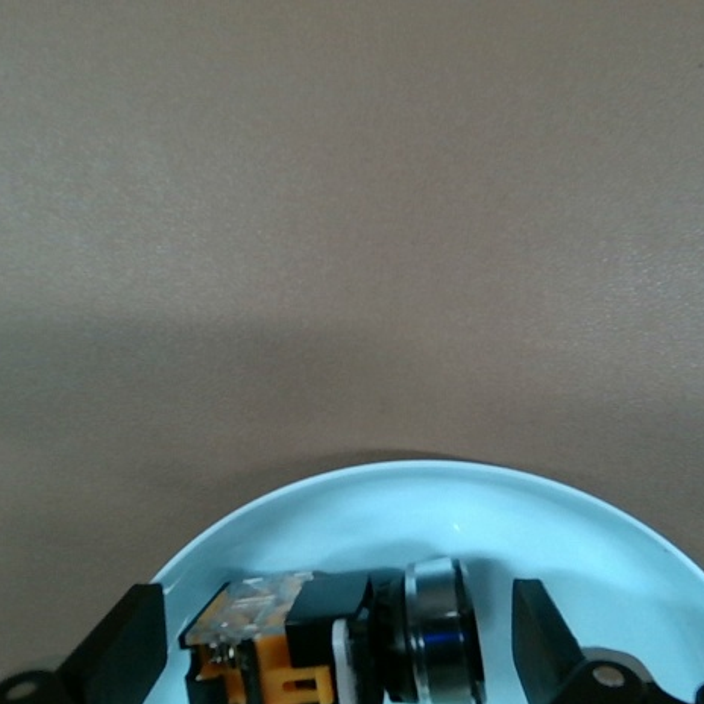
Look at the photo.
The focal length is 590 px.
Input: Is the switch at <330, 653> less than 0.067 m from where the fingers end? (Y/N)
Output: Y.
